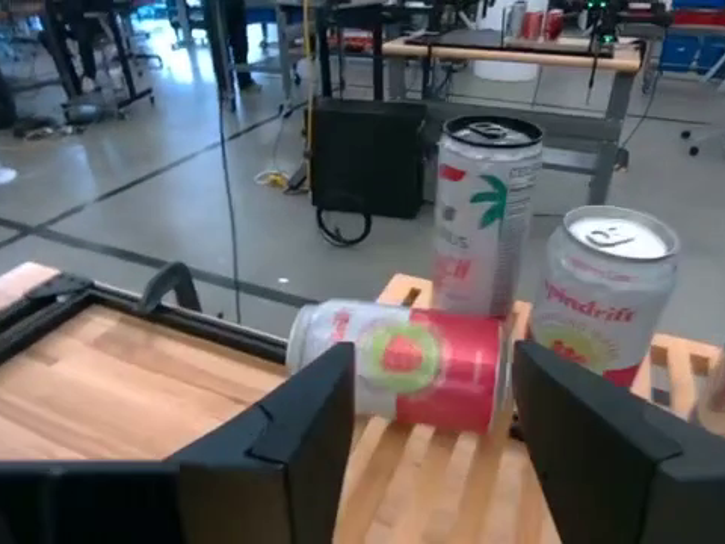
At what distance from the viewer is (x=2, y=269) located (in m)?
2.343

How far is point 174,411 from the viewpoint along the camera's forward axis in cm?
52.3

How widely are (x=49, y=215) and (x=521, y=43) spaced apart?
2658 mm

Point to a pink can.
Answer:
[405,360]

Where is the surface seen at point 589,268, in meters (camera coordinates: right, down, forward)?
(0.110, -0.002, 0.229)

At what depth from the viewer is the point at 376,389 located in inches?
11.05

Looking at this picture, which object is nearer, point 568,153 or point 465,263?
point 465,263

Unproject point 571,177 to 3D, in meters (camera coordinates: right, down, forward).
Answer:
(1.309, -0.590, 2.963)

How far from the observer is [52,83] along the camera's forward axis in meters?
4.352

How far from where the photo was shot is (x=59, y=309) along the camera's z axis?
0.650 m

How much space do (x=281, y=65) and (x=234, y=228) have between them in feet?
6.136

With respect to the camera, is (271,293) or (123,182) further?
(123,182)

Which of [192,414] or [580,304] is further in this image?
[192,414]

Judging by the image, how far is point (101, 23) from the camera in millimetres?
4218

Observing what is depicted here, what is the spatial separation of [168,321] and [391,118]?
193.9 cm

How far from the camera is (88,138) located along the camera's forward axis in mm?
3886

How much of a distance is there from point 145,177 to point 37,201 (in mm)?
609

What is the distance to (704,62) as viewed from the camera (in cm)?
410.1
